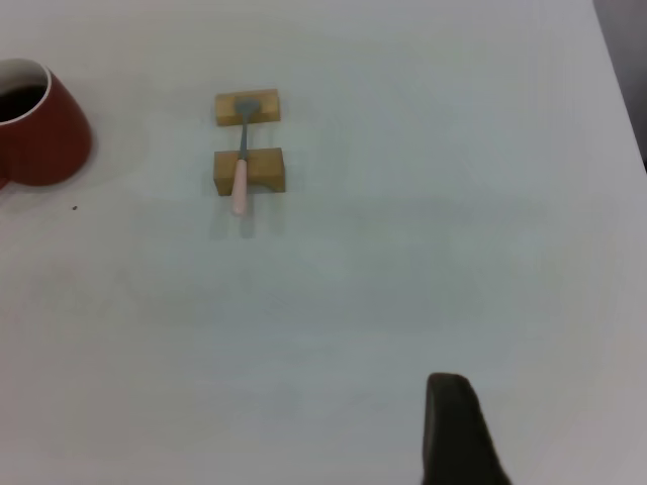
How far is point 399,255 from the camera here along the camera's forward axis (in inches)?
21.07

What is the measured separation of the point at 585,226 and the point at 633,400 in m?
0.154

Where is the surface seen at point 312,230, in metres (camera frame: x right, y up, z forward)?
(-0.005, 0.015, 0.550)

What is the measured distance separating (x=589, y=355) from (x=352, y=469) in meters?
0.207

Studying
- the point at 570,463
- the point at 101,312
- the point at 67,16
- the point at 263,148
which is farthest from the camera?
the point at 67,16

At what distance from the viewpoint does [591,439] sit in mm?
457

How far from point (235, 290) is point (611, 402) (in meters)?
0.308

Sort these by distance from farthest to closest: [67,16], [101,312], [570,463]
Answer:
[67,16]
[101,312]
[570,463]

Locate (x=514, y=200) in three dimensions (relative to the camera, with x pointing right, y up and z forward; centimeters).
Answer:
(17.8, 4.3, 56.0)

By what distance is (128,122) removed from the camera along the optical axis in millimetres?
616

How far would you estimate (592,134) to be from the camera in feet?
1.951

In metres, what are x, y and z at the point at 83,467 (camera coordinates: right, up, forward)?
(-0.172, -0.162, 0.457)

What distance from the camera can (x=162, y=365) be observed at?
0.493m

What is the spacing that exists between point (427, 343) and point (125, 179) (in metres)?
0.316

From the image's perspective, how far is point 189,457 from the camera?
0.458 m

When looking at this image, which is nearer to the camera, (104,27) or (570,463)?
(570,463)

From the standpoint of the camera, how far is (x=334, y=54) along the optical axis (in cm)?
65.6

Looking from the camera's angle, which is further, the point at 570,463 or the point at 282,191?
the point at 282,191

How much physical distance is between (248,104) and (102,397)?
30.5 cm

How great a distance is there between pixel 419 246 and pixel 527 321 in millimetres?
108

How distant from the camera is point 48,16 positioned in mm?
691

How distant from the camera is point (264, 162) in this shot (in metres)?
0.544

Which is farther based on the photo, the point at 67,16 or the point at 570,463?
the point at 67,16
